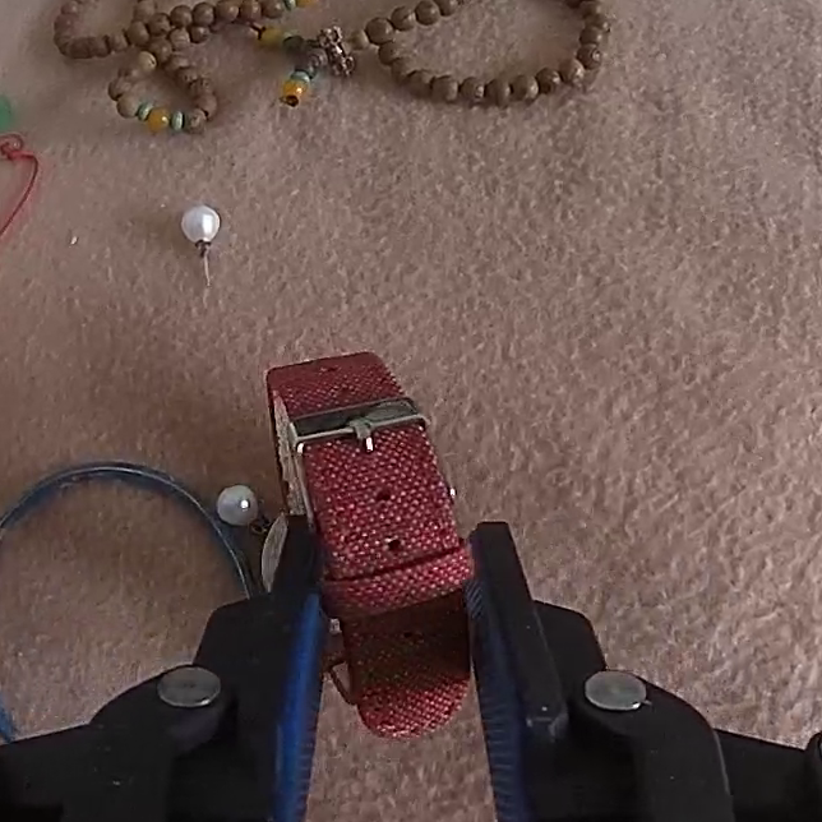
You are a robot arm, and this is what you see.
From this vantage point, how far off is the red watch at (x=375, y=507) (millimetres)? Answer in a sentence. The distance from the camera to the red watch at (x=375, y=507) is 104 millimetres.
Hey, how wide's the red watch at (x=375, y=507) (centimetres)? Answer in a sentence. To grasp the red watch at (x=375, y=507), the gripper must open about 2 centimetres.
